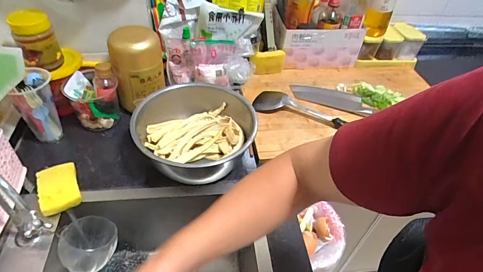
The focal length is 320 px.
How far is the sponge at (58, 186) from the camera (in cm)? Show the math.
Endpoints: (52, 166), (62, 211)
Physical size ≈ 8.7 cm
Apparent size = √((62 - 52)² + (211 - 166)²) = 46 px
Distance from the camera = focal length · physical size / apparent size = 320 · 8.7 / 46 = 60.5 cm
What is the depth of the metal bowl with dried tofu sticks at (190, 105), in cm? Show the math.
Endpoints: (129, 131), (257, 131)
Physical size ≈ 27.3 cm
Apparent size = 257 - 129 = 128 px
Distance from the camera = focal length · physical size / apparent size = 320 · 27.3 / 128 = 68.2 cm
